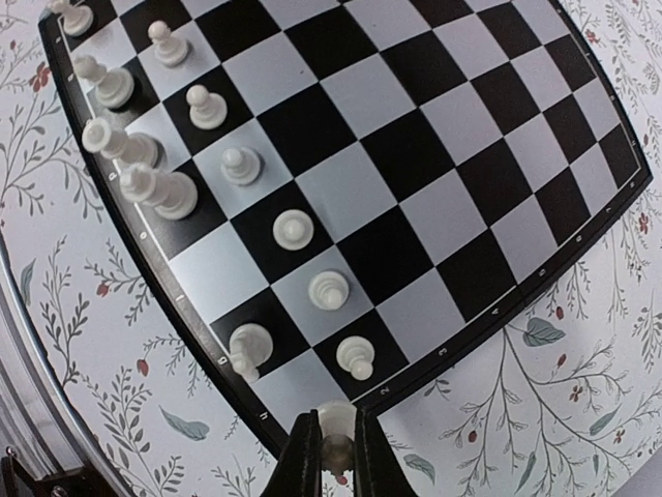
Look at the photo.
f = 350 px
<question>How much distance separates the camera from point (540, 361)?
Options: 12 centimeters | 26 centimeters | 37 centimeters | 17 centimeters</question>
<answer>17 centimeters</answer>
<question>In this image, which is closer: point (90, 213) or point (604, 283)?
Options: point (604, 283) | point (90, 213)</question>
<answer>point (90, 213)</answer>
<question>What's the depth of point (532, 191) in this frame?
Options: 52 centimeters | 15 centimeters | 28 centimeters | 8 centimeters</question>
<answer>15 centimeters</answer>
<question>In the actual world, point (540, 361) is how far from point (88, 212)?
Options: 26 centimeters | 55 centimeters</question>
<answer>26 centimeters</answer>
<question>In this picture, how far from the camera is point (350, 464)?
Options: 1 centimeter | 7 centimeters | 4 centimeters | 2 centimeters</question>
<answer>7 centimeters</answer>
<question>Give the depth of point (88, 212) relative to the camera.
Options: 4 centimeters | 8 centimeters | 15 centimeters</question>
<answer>15 centimeters</answer>
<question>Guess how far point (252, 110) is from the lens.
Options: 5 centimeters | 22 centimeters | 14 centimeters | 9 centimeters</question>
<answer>14 centimeters</answer>
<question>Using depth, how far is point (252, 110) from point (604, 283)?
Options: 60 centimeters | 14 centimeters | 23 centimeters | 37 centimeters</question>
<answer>23 centimeters</answer>
